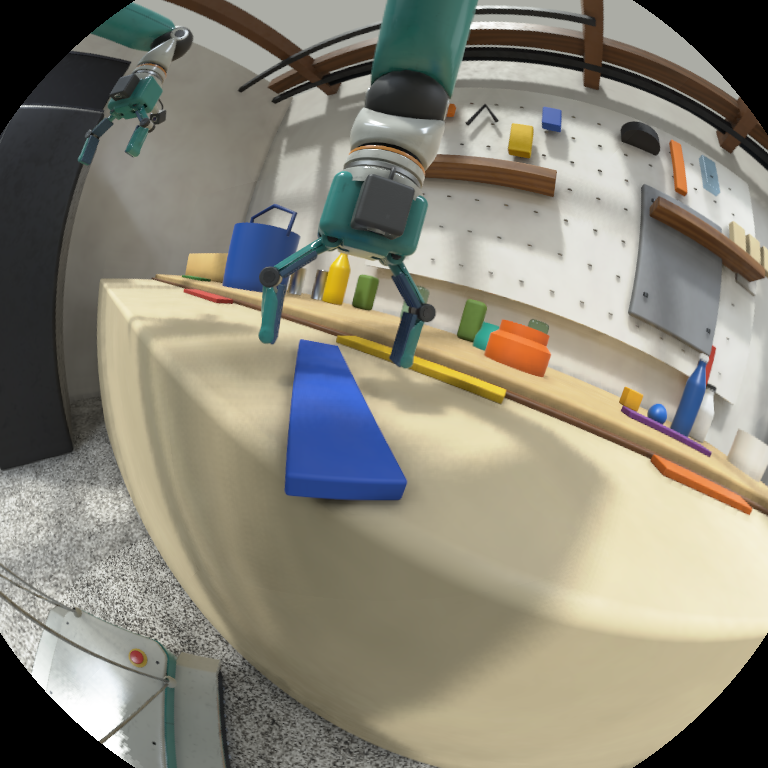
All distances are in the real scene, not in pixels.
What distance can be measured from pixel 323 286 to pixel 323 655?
107.5 centimetres

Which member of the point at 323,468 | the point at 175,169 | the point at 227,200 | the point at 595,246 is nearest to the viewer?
the point at 323,468

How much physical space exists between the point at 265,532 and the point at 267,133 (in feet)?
8.992

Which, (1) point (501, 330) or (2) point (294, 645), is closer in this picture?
(2) point (294, 645)

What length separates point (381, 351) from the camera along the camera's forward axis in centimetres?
38.6

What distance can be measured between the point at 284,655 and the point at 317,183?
2.054 m

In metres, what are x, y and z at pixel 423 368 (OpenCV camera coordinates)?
(0.052, -0.020, 0.359)

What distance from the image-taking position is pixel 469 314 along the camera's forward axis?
0.852 meters

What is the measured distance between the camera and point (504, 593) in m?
0.076

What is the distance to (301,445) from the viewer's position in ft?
0.375

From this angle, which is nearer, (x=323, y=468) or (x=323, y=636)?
(x=323, y=468)

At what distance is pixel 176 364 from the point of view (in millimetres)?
184

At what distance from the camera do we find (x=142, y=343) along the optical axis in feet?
0.757

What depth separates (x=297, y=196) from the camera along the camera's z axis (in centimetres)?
150.7

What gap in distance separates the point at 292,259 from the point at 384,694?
1.207 ft

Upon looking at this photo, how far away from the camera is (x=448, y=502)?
0.119 meters

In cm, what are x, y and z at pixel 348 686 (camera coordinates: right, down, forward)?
(-3.6, 30.4, 15.4)

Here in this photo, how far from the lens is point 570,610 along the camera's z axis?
6.4 cm

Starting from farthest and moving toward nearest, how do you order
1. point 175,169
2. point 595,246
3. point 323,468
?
point 175,169 > point 595,246 > point 323,468

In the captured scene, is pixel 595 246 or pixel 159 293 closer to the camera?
pixel 159 293

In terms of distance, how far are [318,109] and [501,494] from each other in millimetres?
2549

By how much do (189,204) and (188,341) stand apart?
6.678 ft

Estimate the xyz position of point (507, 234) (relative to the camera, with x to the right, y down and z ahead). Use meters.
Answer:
(0.504, -0.611, 0.935)
